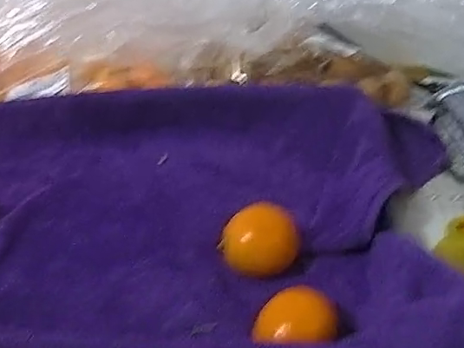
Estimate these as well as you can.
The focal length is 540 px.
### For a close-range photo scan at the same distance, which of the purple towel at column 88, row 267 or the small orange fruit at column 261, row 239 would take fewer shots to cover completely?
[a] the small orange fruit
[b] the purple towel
[a] the small orange fruit

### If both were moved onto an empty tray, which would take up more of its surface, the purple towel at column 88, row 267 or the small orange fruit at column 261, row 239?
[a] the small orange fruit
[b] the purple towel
[b] the purple towel

